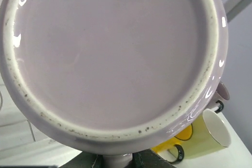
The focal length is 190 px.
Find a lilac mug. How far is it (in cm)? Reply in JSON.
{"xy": [111, 62], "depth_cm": 8.5}
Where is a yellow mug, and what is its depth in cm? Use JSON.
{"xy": [179, 141], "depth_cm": 33.2}
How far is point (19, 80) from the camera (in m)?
0.081
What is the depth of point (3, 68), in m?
0.083
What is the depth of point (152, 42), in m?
0.085
